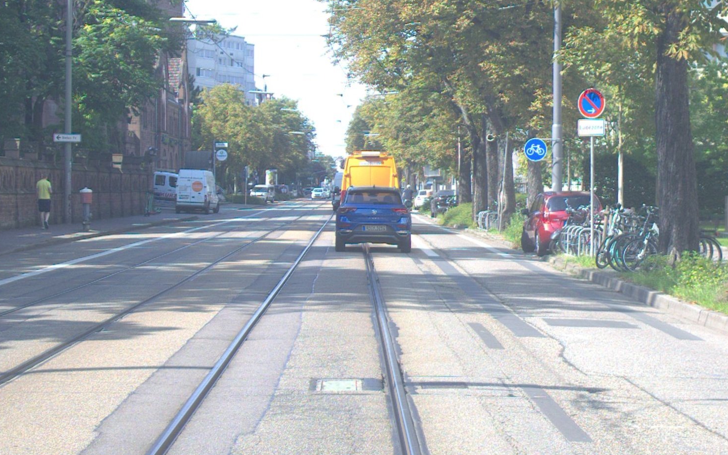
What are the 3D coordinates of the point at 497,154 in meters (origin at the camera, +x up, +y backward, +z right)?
(2.96, -69.11, 5.45)

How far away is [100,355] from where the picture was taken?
1532cm

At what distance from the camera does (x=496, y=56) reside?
2033 inches

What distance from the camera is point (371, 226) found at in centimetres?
3861

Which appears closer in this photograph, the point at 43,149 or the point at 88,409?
the point at 88,409

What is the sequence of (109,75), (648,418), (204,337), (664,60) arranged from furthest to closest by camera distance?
(109,75), (664,60), (204,337), (648,418)

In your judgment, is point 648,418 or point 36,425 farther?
point 648,418

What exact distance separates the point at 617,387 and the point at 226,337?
16.8 feet

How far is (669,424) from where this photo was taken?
1156 cm

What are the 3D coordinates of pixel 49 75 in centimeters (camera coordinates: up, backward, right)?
(602, -6744, -1257)

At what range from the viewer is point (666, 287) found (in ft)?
83.5

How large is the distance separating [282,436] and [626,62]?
75.7 feet

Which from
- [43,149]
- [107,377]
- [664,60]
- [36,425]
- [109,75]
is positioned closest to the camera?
[36,425]

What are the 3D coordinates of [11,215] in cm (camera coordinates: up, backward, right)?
(36, -5029, -1048)

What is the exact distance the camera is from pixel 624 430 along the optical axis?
11184 mm

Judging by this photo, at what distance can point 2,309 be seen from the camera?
2100cm

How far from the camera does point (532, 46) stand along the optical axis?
4593cm

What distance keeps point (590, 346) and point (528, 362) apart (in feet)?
6.04

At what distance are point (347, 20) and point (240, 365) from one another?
50883 millimetres

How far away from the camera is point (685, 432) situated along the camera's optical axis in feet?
36.3

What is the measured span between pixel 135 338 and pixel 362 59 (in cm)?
6235

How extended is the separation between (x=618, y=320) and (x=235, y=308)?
15.7ft

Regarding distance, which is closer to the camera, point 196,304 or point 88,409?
point 88,409
